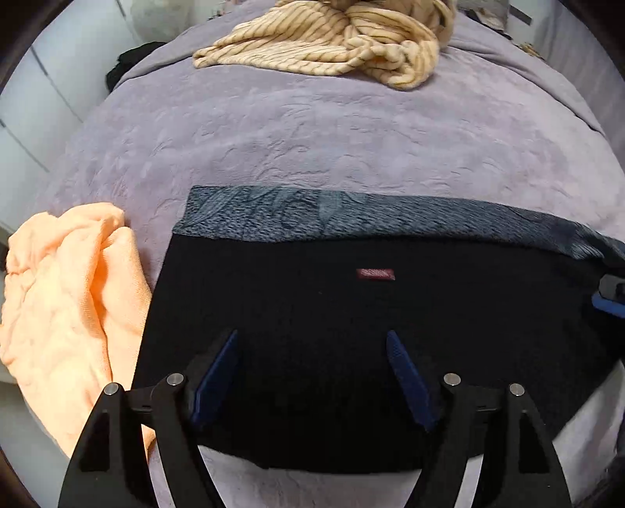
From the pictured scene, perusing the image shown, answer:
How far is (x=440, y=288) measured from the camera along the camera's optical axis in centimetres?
14.4

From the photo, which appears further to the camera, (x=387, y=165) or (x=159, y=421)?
(x=387, y=165)

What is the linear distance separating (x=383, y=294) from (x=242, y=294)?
0.088 m

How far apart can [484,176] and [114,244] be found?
0.374 m

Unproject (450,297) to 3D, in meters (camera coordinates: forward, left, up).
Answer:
(0.140, -0.090, -0.021)

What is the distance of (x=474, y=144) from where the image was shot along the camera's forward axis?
214 millimetres

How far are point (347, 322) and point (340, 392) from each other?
4.1 centimetres

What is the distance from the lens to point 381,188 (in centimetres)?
19.9

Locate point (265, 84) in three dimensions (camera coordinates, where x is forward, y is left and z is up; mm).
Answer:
(279, 72, 268)

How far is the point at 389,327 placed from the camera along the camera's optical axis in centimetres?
13.2

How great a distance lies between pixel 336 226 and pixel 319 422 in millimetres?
126

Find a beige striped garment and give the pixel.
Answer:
(333, 43)

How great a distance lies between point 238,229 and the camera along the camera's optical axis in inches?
6.83

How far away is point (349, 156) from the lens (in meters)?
0.214

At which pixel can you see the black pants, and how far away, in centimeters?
[351,359], 12.3 centimeters

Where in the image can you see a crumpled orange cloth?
(66,305)

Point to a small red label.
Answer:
(375,275)

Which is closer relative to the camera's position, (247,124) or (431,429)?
(431,429)

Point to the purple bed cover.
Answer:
(312, 129)

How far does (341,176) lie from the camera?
0.205 meters

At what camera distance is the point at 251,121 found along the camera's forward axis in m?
0.244

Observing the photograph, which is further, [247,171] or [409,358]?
[247,171]
